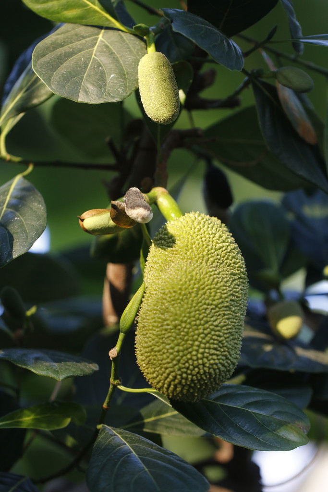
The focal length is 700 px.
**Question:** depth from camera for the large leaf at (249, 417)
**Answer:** Close to 26 inches.

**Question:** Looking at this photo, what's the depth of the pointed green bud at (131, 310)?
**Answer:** Estimated at 23 inches.

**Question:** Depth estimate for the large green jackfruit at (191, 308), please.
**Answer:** Approximately 23 inches.

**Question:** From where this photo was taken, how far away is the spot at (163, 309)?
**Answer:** I'd say 23 inches.

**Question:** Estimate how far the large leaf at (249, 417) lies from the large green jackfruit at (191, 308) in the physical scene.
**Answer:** I'd say 6 inches.

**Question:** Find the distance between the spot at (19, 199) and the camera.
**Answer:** 29 inches from the camera.

